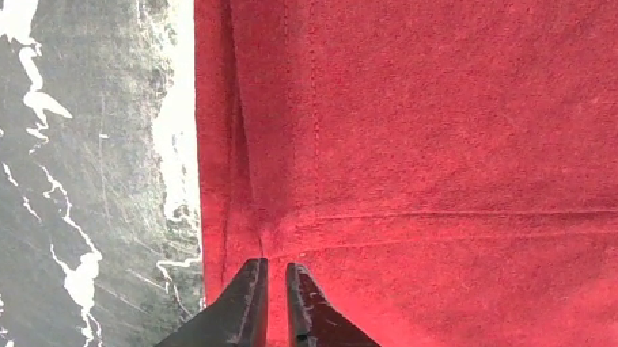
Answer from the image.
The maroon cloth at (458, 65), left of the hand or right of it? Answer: Right.
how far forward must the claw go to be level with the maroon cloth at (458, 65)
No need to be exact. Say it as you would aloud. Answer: Four centimetres.
